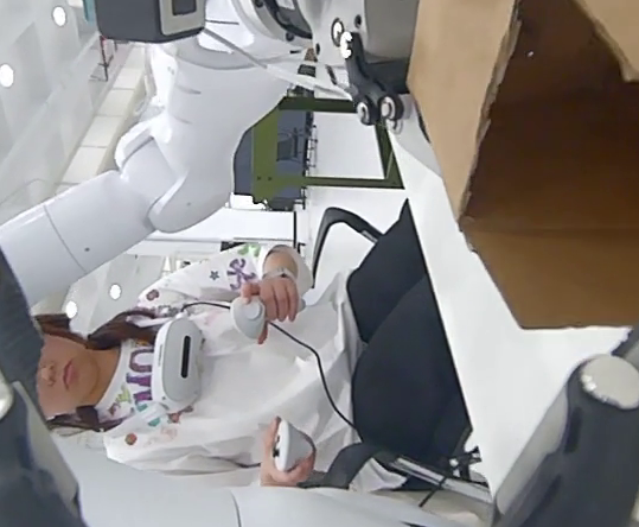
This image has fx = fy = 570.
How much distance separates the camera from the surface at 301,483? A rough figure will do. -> Its depth is about 93 cm.
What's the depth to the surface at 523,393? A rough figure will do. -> It's about 33 cm away.
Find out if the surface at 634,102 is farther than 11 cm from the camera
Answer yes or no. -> Yes.
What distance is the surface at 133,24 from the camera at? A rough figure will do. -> Its depth is about 20 cm.
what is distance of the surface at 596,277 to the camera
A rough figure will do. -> About 15 cm.
